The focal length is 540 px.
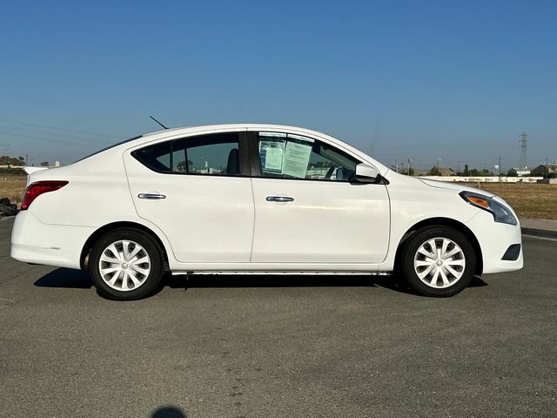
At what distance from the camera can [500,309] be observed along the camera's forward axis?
206 inches

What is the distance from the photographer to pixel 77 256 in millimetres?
5379

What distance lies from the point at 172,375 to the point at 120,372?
0.36 meters

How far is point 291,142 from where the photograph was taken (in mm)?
5676

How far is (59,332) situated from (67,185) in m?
1.56

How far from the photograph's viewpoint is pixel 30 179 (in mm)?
5559

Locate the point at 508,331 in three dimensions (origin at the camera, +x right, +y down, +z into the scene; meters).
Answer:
(1.91, 1.01, 4.50)

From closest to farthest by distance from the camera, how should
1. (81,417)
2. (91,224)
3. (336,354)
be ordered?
1. (81,417)
2. (336,354)
3. (91,224)

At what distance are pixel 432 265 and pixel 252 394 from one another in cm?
292

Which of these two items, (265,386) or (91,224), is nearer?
(265,386)

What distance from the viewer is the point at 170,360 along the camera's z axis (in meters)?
3.84

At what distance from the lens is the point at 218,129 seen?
5.66 m

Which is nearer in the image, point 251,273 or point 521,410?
point 521,410

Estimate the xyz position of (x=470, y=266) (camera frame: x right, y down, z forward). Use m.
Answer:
(1.97, 0.58, 5.56)

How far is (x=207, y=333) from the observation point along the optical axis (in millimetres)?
4434

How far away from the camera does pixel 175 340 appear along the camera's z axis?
426 centimetres

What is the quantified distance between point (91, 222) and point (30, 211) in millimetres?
642

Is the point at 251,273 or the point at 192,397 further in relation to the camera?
the point at 251,273

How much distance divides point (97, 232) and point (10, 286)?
169 cm

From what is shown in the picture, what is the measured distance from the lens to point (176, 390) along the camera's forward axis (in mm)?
3307

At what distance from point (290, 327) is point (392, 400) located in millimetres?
1530

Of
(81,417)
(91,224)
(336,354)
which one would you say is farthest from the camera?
(91,224)

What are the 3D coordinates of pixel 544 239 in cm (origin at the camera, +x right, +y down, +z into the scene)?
(590, 69, 1203)
